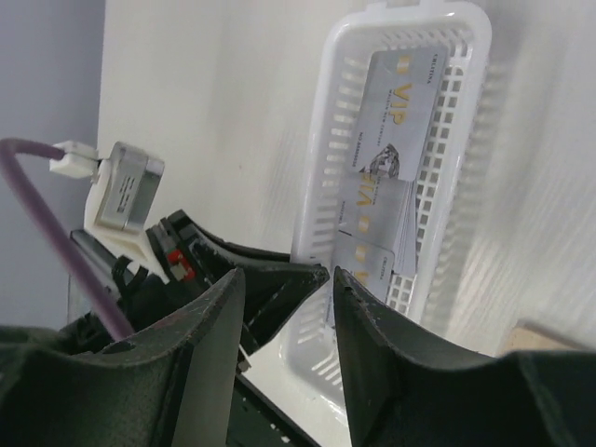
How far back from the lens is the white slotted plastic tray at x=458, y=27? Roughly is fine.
21 centimetres.
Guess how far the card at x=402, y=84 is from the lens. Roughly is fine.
24 centimetres.
